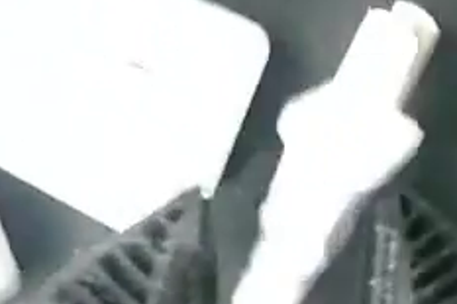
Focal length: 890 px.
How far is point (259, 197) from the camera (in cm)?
13.7
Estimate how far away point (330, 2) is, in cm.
13.1
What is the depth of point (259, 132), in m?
0.136
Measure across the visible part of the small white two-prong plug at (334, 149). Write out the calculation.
Actual span ≈ 5.1 cm
Edge pixels: (231, 294), (431, 17)
Apparent span = sqrt((431 - 231)^2 + (294 - 17)^2) = 342 px
